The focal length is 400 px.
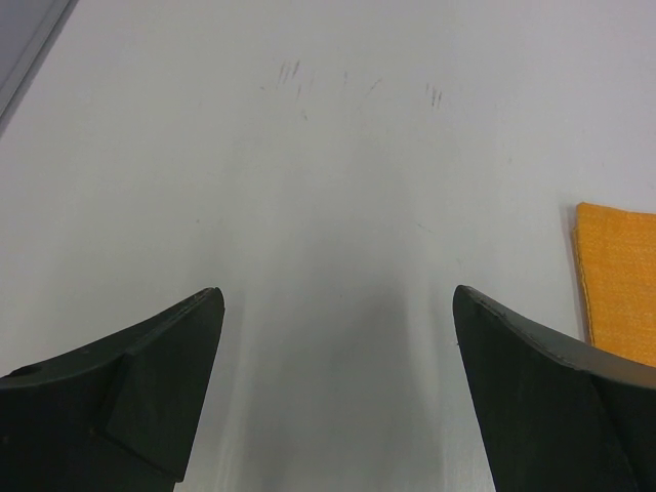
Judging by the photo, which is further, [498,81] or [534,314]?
[498,81]

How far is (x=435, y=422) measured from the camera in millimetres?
167

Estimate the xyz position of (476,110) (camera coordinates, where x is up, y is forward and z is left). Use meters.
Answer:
(0.081, 0.237, -0.085)

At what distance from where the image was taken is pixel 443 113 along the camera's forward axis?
236mm

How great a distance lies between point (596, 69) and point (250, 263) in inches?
9.56

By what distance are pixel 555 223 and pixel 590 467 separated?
158 mm

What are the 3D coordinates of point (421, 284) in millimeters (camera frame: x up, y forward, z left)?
(-18, 192, -42)

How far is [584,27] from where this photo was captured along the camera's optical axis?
264mm

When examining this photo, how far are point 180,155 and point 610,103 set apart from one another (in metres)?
0.255

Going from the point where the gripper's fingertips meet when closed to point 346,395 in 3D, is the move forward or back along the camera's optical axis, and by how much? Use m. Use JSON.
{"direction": "forward", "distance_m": 0.024}

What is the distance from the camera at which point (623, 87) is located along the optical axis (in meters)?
0.240

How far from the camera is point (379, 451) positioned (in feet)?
0.536

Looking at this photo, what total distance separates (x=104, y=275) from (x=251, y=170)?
0.306 ft

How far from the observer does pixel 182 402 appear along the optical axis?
0.113 metres

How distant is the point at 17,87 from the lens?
25.8cm

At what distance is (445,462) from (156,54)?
29.1 centimetres

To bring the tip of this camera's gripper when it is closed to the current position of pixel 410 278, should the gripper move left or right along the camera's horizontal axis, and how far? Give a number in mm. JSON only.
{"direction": "right", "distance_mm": 36}

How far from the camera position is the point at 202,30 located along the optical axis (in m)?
0.275

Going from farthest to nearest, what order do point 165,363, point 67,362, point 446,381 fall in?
point 446,381, point 165,363, point 67,362

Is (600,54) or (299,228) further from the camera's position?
(600,54)

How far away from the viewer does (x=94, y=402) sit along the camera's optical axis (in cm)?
7.3

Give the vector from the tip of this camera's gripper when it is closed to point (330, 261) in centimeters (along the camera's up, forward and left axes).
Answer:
(1.2, 5.0, 0.2)

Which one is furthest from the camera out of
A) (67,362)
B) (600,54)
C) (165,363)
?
(600,54)

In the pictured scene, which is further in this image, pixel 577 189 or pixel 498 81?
pixel 498 81

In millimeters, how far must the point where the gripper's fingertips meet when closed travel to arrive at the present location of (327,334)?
41

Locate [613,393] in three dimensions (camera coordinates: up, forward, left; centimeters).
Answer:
(-2.3, 6.2, -4.4)

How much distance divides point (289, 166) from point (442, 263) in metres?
0.098
